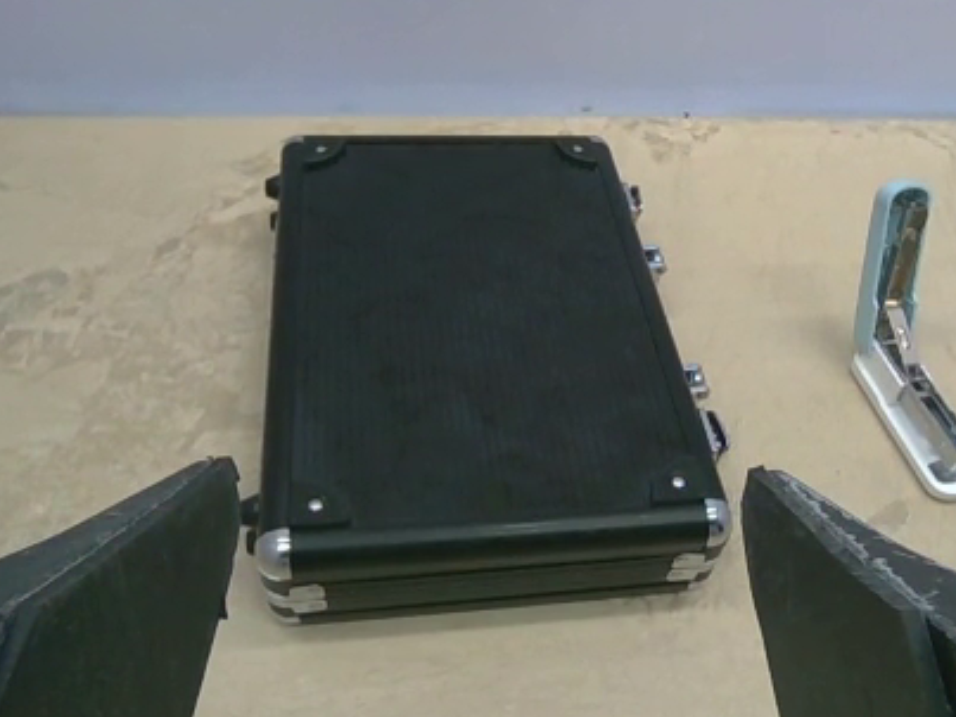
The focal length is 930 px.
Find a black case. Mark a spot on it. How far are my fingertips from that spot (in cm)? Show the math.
Where the fingertips would meet: at (490, 486), depth ≈ 14.8 cm
Black case: at (487, 433), depth ≈ 42.2 cm
Forward = object depth − fingertip depth = 42.2 − 14.8 = 27.4 cm
Right of the fingertips ≈ -1.7 cm
Down from the fingertips ≈ 2.1 cm
Total distance = √(forward² + right² + down²) = √(27.4² + (-1.7)² + 2.1²) = 27.5 cm
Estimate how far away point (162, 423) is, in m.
0.481
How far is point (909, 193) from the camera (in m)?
0.502
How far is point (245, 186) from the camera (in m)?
0.621
